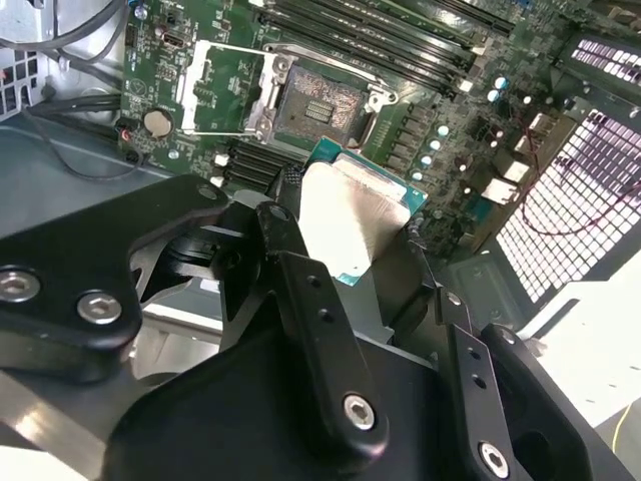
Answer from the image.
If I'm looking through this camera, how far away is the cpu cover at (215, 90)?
11.5 in
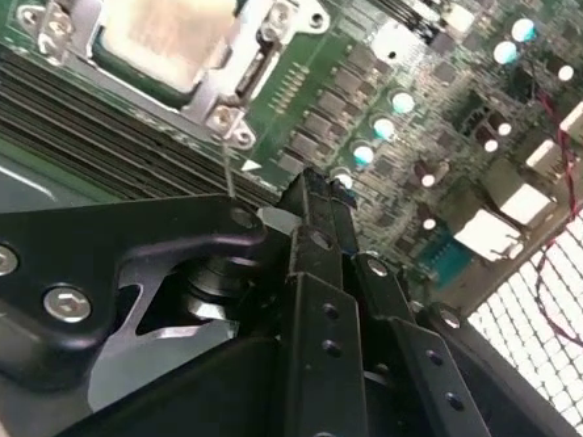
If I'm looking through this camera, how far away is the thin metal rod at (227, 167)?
8.9 in
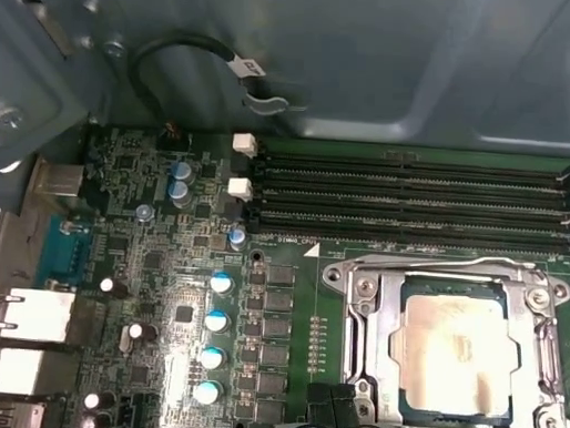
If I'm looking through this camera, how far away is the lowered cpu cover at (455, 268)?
7.0 in
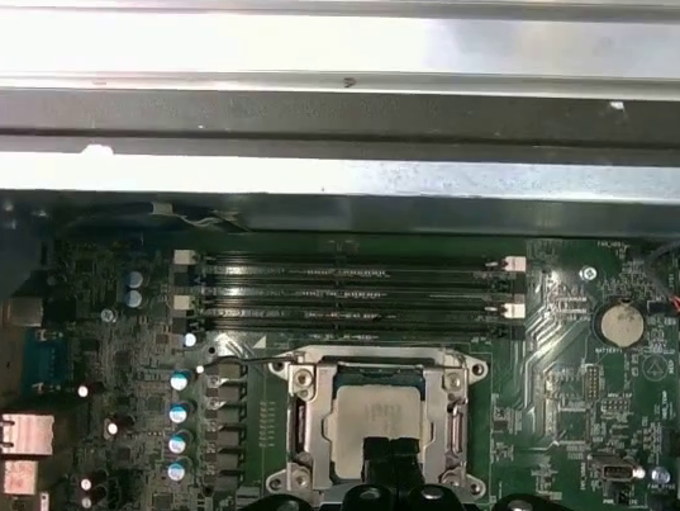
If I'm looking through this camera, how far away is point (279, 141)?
3.6 in
